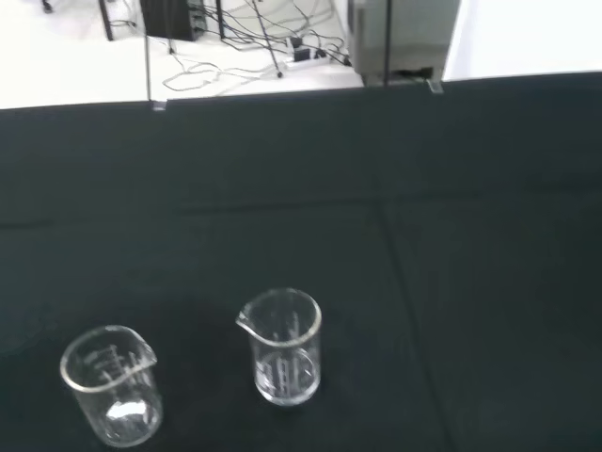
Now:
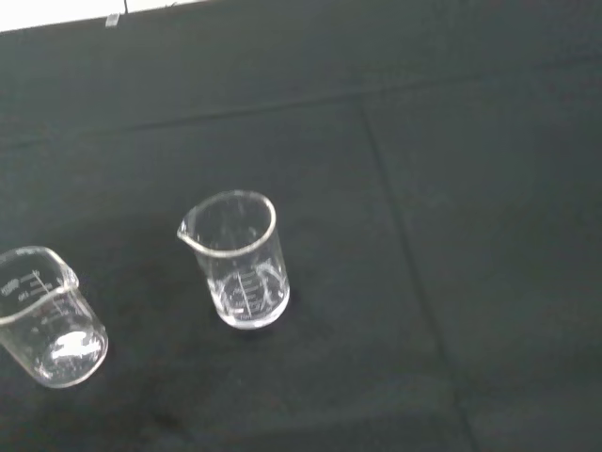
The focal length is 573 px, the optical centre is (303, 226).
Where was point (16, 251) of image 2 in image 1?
[105, 328]
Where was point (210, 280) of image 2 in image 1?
[258, 361]
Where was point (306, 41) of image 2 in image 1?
[332, 143]
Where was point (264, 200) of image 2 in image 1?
[310, 299]
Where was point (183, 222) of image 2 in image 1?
[241, 312]
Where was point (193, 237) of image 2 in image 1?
[250, 326]
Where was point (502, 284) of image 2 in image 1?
[501, 383]
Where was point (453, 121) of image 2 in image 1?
[460, 229]
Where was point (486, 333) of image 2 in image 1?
[487, 426]
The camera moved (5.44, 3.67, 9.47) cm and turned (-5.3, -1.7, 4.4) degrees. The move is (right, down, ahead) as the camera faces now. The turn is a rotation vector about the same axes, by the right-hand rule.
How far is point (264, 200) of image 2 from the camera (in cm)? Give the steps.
Same point in image 1: (310, 299)
Lens distortion: small
With the camera's turn undone = (310, 299) rotated by (5.3, 1.7, -4.4) degrees = (330, 244)
Shift in x = 330 - 264 = 66 px
Pixels from centre = 330 - 303 = 27 px
Depth = (focal length * move right - pixels from centre * move ahead) / shift = (573 * 5.44 - 27 * 9.47) / 66 = (3117.12 - 255.69) / 66 = 2861.43 / 66 = 43.4 cm
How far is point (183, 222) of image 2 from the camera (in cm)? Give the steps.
Same point in image 1: (241, 312)
Lens distortion: small
With the camera's turn undone = (241, 312) rotated by (5.3, 1.7, -4.4) degrees = (263, 262)
Shift in x = 263 - 183 = 80 px
Pixels from centre = 263 - 303 = -40 px
Depth = (focal length * move right - pixels from centre * move ahead) / shift = (573 * 5.44 - (-40) * 9.47) / 80 = (3117.12 - (-378.8)) / 80 = 3495.92 / 80 = 43.7 cm
